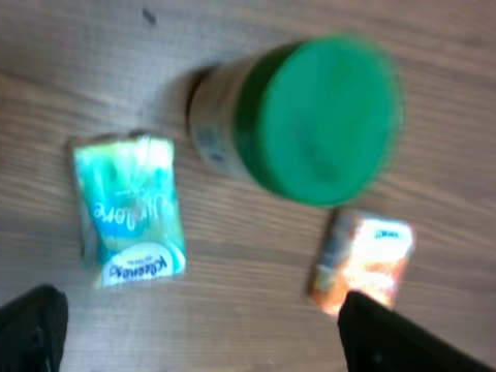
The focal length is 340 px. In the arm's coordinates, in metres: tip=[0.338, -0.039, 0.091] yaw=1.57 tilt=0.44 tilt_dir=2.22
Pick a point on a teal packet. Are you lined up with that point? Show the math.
Teal packet: at (134, 251)
Where the gripper would land: (145, 226)
Gap right in the image: about -0.006 m
Gap up in the image: about -0.012 m
Image right, in the arm's axes = (cos(yaw), sin(yaw)) = (cos(1.57), sin(1.57)) = (0.001, 1.000)
Image up, in the arm's axes = (-sin(yaw), cos(yaw)) = (-1.000, 0.001)
Move = gap right * image right + gap up * image up = -0.006 * (0.001, 1.000) + (-0.012) * (-1.000, 0.001) = (0.012, -0.006) m
Goal = tip + move = (0.338, -0.039) + (0.012, -0.006) = (0.350, -0.045) m
Distance to move = sqrt(0.012^2 + (-0.006)^2) = 0.013 m
Lined up (within 0.02 m)? 0.013 < 0.02, so yes
